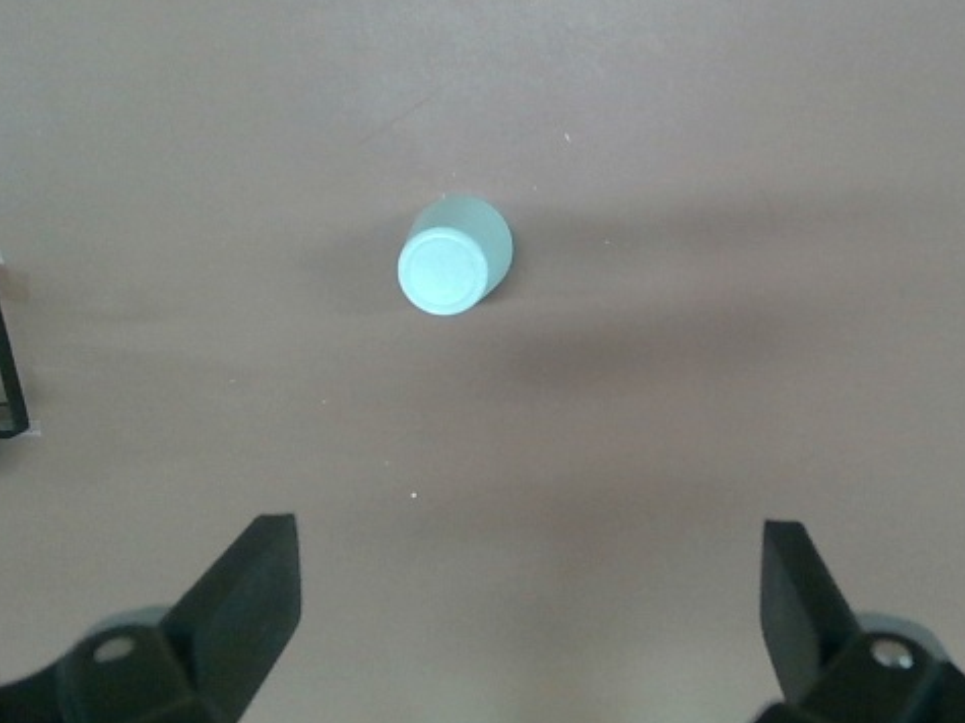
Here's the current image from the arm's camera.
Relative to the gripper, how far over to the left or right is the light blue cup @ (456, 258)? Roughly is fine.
Left by 3 inches.
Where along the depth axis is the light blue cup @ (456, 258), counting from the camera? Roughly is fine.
19 inches.
